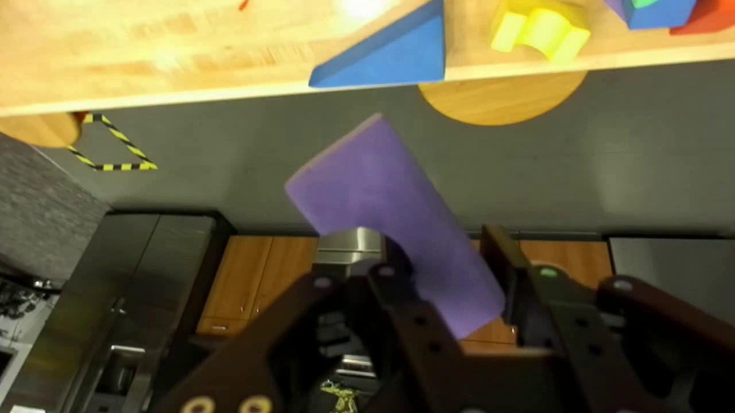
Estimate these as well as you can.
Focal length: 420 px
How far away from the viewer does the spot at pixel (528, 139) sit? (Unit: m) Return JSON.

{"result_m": 1.768}

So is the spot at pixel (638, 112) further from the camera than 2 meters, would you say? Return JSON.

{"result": false}

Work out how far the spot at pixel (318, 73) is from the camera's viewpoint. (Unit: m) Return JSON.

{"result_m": 0.456}

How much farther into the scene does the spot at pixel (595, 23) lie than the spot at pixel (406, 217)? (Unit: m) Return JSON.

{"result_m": 0.235}

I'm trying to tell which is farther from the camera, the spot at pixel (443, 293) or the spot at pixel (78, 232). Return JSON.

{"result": "spot at pixel (78, 232)"}

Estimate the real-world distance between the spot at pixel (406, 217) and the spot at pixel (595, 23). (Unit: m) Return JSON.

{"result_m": 0.349}

